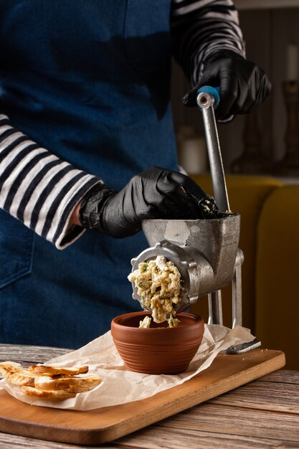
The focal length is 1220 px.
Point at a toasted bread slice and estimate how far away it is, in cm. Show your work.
Location: (67, 383)
Edge pixels: (34, 383), (99, 383)
Size in the image = 99 − 34 = 65 px
Physical size ≈ 7.3 cm
Depth = focal length × physical size / size in the image = 1220 × 7.3 / 65 = 137.0 cm
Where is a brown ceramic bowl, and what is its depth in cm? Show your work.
Location: (157, 343)
Edge pixels: (113, 341), (199, 344)
Size in the image = √((199 − 113)² + (344 − 341)²) = 86 px
Physical size ≈ 10.5 cm
Depth = focal length × physical size / size in the image = 1220 × 10.5 / 86 = 149.0 cm
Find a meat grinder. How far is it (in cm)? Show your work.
Location: (202, 239)
Edge pixels: (202, 88), (230, 353)
Size in the image = √((230 − 202)² + (353 − 88)²) = 266 px
Physical size ≈ 32.9 cm
Depth = focal length × physical size / size in the image = 1220 × 32.9 / 266 = 150.9 cm
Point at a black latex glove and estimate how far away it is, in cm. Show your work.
Location: (145, 203)
Edge pixels: (79, 213), (211, 197)
Size in the image = √((211 − 79)² + (213 − 197)²) = 133 px
Physical size ≈ 17.4 cm
Depth = focal length × physical size / size in the image = 1220 × 17.4 / 133 = 159.6 cm
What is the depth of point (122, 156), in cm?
192.7
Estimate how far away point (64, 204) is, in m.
1.70
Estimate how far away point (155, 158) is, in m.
1.99
